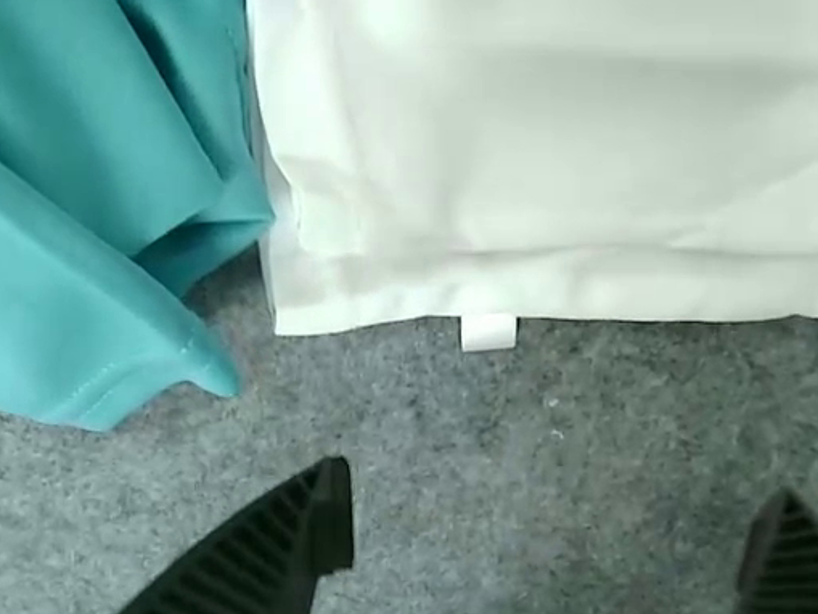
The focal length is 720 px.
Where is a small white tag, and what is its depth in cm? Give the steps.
Location: (489, 335)
Edges: (460, 332), (516, 332)
Apparent size = 516 − 460 = 56 px
True size ≈ 1.4 cm
Depth = focal length × true size ÷ apparent size = 720 × 1.4 ÷ 56 = 18.0 cm
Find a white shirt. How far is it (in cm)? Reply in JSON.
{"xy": [574, 137], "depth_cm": 15.9}
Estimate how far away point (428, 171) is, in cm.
15.8
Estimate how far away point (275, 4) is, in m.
0.144
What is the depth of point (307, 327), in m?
0.164
